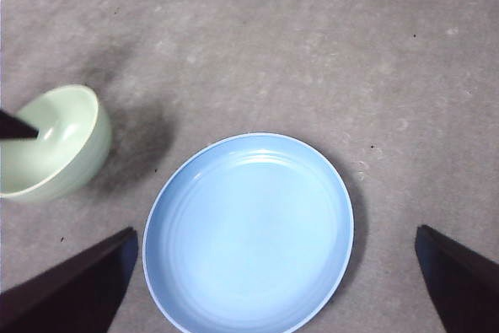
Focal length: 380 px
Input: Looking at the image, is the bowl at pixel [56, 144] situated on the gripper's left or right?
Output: left
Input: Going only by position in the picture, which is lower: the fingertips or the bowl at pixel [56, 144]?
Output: the fingertips
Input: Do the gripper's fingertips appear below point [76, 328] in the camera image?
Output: no
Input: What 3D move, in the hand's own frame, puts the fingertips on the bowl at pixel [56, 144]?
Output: 248 millimeters left, 81 millimeters down, 299 millimeters forward
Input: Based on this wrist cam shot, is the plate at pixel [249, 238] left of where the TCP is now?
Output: yes
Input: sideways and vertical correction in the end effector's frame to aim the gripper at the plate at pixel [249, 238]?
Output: 27 millimeters left, 145 millimeters down
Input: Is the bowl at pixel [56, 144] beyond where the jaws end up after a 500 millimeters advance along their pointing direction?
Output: no
